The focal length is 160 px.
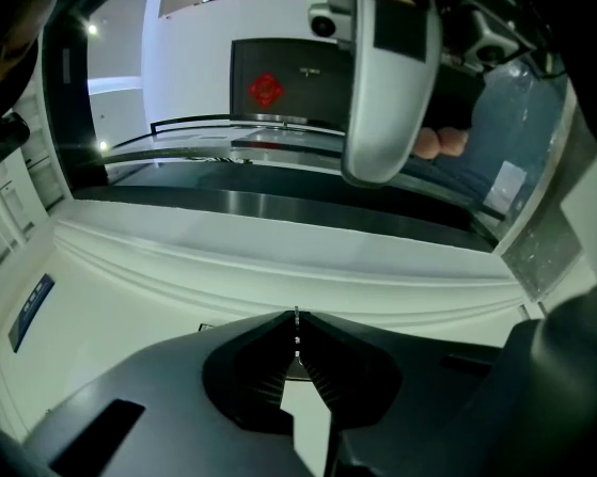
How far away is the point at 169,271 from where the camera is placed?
0.28m

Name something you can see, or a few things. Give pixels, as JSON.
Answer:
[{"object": "key", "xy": [296, 316]}]

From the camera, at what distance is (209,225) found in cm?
42.8

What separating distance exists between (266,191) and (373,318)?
40.7 cm

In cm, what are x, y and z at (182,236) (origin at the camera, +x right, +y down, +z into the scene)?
(-31.6, -0.5, 37.9)

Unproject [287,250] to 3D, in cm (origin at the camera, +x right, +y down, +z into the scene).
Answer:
(-2.6, 2.9, 39.6)

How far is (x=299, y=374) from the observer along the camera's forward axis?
0.705 ft

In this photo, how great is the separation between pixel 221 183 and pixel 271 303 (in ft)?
1.27

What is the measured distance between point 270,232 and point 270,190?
120 millimetres

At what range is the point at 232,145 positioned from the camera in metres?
0.40

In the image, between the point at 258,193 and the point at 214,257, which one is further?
the point at 258,193

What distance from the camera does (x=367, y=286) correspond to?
313 mm

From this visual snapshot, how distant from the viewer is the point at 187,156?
0.40 metres

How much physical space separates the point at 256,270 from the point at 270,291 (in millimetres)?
51

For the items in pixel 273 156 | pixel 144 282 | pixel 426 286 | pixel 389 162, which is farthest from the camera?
pixel 273 156

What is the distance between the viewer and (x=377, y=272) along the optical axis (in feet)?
1.22

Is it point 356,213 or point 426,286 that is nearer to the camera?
point 426,286

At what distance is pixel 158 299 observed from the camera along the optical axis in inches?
10.15
